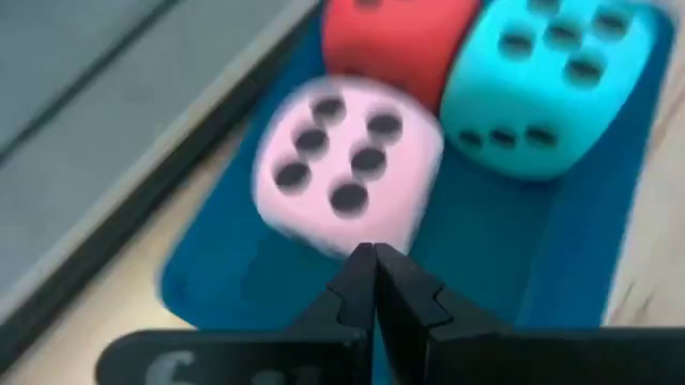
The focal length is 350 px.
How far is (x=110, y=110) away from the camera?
1.386 meters

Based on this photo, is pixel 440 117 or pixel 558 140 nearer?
pixel 558 140

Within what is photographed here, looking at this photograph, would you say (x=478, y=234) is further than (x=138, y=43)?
No

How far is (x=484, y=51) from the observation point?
0.556 feet

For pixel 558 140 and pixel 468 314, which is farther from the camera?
pixel 558 140

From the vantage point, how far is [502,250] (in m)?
0.212

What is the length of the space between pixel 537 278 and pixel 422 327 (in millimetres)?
171

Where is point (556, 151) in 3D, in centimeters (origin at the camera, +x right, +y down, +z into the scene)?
(11.0, -2.3, 17.9)

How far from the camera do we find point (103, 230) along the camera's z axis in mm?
237

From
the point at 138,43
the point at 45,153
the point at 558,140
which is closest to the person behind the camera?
the point at 558,140

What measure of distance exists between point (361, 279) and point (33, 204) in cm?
165.8

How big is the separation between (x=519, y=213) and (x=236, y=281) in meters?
0.184

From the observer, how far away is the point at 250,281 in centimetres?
22.3

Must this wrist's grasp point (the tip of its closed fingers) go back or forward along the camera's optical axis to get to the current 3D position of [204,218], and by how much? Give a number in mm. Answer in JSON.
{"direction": "forward", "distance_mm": 70}

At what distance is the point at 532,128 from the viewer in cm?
17.7

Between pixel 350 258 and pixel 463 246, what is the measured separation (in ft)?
0.474

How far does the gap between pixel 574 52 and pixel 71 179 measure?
1598 mm

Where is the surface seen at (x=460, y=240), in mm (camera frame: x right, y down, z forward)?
(73, 28, 218)

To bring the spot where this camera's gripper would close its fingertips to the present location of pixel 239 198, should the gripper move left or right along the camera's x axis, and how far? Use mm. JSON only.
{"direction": "left", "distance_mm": 71}

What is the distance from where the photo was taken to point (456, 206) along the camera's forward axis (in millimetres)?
225

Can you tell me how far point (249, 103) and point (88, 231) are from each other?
14.4cm

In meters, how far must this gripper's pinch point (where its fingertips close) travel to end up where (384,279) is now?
0.023

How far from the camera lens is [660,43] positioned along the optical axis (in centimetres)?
17.4

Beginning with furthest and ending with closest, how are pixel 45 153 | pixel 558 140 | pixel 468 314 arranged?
pixel 45 153, pixel 558 140, pixel 468 314

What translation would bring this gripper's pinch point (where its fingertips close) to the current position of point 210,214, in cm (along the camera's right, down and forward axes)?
(-8.1, -0.9, 7.2)

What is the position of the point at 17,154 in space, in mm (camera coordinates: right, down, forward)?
(-1295, -163, 1360)

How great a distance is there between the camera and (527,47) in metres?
0.165
